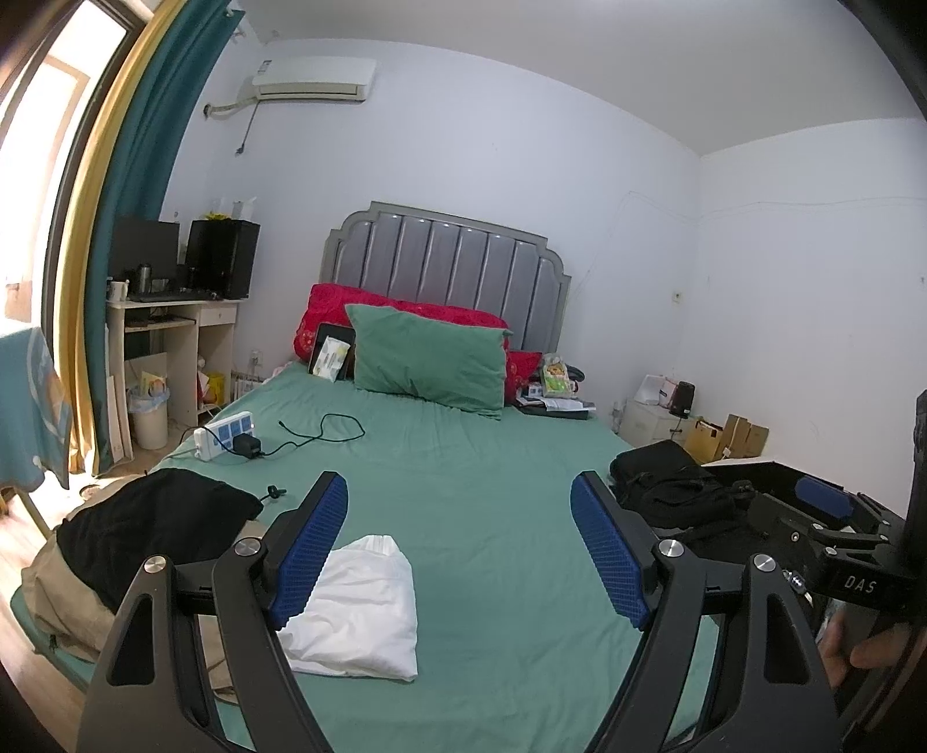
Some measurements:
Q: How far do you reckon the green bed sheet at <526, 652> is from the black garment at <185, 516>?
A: 50.1 centimetres or so.
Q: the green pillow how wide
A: Maybe 31.6 centimetres.
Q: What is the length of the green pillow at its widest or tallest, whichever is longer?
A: It comes to about 62.1 centimetres.
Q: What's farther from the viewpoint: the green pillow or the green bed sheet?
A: I think the green pillow.
